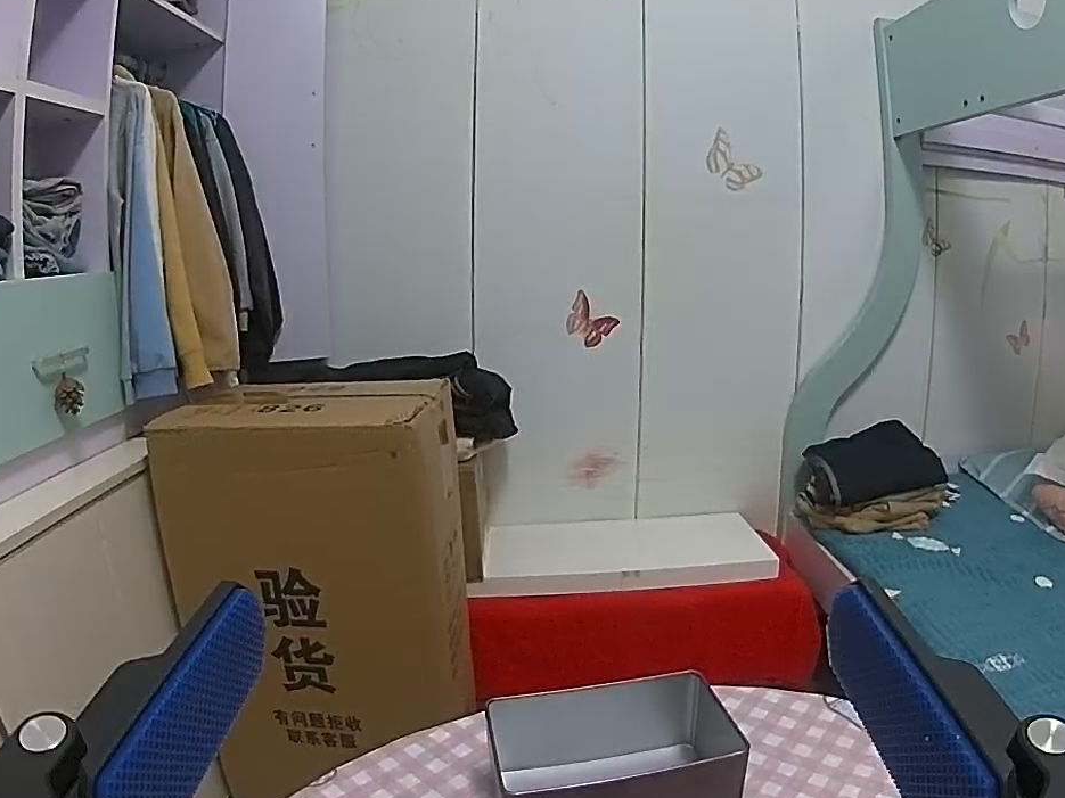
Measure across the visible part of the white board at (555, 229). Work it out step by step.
Real size ≈ 39.6 cm
Edge pixels: (474, 229), (641, 229)
Size in the image = 641 - 474 = 167 px
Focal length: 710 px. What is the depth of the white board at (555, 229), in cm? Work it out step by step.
Depth = focal length * real size / size in the image = 710 * 39.6 / 167 = 168.4 cm
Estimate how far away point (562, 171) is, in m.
1.608
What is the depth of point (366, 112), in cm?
155.7
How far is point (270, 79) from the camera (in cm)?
144.9
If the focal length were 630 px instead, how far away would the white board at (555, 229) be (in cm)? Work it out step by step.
Depth = focal length * real size / size in the image = 630 * 39.6 / 167 = 149.4 cm
